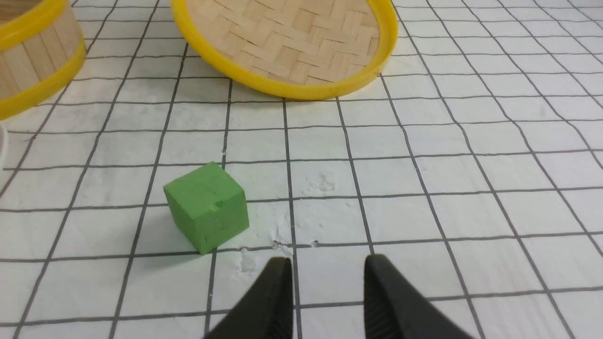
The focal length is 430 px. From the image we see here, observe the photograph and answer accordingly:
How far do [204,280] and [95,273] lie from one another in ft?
0.206

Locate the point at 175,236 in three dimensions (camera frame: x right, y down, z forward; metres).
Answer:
(-0.084, 0.037, 0.267)

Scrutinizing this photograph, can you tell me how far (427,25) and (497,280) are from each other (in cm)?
34.6

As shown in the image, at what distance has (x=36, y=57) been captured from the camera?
0.351 m

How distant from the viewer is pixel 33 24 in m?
0.340

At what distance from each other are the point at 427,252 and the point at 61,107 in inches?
12.53

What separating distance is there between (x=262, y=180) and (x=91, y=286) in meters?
0.125

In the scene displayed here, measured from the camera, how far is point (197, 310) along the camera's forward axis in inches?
9.12

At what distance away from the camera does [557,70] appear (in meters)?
0.433

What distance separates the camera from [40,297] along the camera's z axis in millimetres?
235

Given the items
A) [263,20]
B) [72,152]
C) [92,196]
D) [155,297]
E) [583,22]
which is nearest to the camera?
[155,297]

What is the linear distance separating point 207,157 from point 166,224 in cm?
6.7

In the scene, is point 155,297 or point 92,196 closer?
point 155,297

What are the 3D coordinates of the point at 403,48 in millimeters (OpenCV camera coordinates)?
(100, -138, 459)

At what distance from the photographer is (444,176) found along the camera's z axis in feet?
1.032

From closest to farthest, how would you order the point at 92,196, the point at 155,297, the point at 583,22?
the point at 155,297 < the point at 92,196 < the point at 583,22

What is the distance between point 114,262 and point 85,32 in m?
0.321

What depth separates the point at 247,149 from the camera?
0.331 meters

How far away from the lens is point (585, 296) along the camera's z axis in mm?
245

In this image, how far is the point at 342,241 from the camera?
10.56 inches

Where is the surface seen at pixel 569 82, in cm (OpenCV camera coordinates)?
(25.2, -9.2, 41.8)

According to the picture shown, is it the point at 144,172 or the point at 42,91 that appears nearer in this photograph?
the point at 144,172

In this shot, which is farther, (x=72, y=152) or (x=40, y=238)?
(x=72, y=152)
